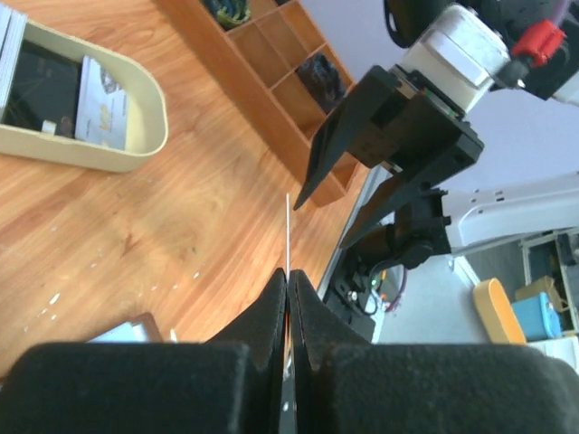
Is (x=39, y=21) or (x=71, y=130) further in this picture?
(x=39, y=21)

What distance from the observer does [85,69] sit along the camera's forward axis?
1.097 feet

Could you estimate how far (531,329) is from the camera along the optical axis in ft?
11.958

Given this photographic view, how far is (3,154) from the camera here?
0.295 m

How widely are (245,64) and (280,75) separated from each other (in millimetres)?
81

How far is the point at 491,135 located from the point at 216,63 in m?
0.537

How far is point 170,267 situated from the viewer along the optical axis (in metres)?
0.364

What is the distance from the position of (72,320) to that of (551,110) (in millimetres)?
776

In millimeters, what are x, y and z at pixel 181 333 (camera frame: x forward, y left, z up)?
(348, 97, -104)

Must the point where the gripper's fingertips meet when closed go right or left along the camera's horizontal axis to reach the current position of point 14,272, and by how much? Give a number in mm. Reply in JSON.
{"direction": "left", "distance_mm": 194}

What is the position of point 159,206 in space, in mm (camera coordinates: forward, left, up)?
(380, 126, 10)

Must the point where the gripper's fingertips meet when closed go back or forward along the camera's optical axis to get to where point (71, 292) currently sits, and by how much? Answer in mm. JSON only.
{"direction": "forward", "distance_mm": 146}

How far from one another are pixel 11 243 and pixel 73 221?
4.7cm

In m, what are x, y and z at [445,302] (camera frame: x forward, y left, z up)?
(0.772, -0.311, -0.170)

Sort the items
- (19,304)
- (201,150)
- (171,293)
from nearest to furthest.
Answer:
(19,304), (171,293), (201,150)

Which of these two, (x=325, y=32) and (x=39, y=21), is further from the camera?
(x=325, y=32)

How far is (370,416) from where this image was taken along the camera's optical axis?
30 mm

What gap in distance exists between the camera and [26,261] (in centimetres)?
28.1

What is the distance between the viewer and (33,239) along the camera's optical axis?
0.952 feet

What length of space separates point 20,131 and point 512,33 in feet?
1.196

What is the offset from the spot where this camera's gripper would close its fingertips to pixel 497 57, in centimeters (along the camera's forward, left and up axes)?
(6.8, -11.6, 11.0)

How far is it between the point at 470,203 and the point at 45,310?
0.452 metres

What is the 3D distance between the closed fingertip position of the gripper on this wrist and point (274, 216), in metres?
0.347

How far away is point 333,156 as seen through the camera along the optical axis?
0.299 metres

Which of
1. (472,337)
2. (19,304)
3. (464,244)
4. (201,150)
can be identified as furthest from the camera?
(472,337)

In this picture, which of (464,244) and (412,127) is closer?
(412,127)

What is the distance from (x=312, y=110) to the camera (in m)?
0.571
